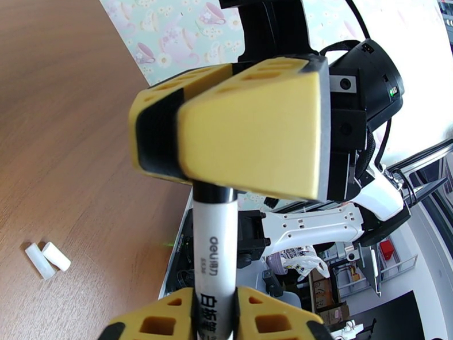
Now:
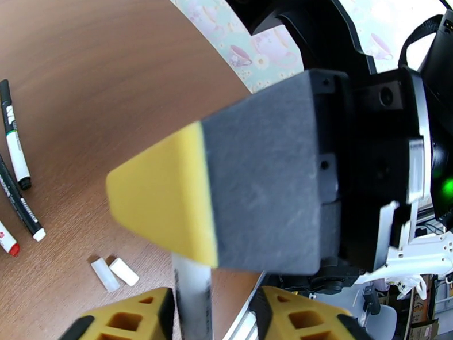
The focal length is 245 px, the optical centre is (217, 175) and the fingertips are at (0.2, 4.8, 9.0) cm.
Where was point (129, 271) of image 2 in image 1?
[61, 256]
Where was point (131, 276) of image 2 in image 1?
[64, 261]
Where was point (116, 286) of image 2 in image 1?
[52, 272]
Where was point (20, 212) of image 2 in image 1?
out of view
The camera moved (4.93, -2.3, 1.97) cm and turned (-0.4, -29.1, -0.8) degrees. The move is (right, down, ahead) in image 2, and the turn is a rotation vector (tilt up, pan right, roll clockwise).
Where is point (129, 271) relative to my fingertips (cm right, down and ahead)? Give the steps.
Match in image 1: (61, 256)
Lens distortion: too large to triangulate
Estimated depth ~ 22.9 cm
Right of the camera ~ -9.3 cm
Down from the camera ~ 10.0 cm
Offset = (right, down, depth) - fingertips = (-9.3, 10.0, 22.9) - (0.2, 4.8, 9.0) = (-9.5, 5.2, 13.9) cm
Between the fingers? no
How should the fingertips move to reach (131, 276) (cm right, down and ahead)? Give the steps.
Match in image 1: (64, 261)
Lens distortion: too large to triangulate
Estimated depth ~ 22.9 cm
Right of the camera ~ -9.0 cm
Down from the camera ~ 10.6 cm
Offset = (right, down, depth) - fingertips = (-9.0, 10.6, 22.9) - (0.2, 4.8, 9.0) = (-9.2, 5.8, 13.9) cm
Between the fingers? no
